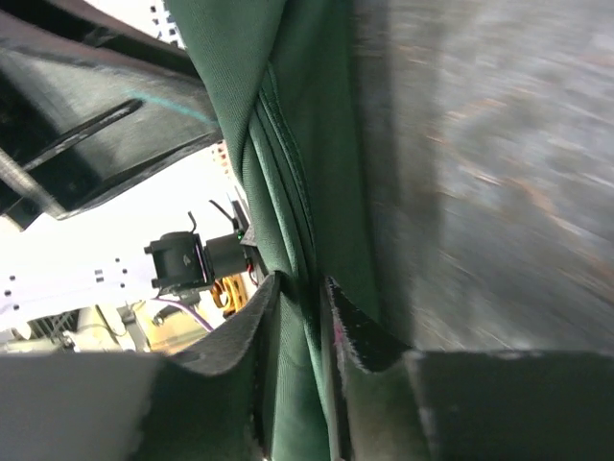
- the napkin @ column 307, row 115 L-R distance from jaws: right: 0.3 cm
- axial distance tip to the napkin @ column 307, row 115: 3.9 cm
